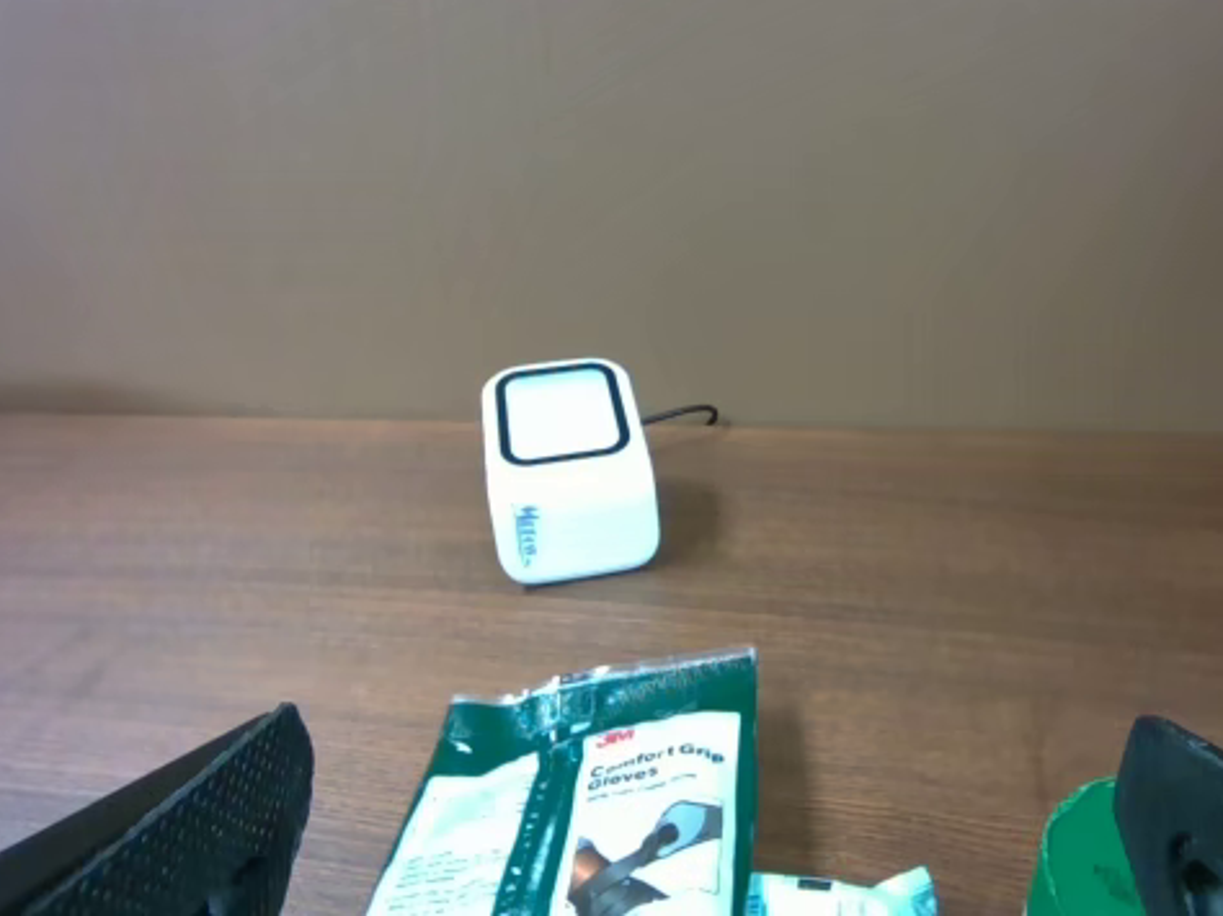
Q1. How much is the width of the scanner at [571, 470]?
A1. 8.8 centimeters.

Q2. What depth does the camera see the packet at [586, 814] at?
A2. 28.5 centimeters.

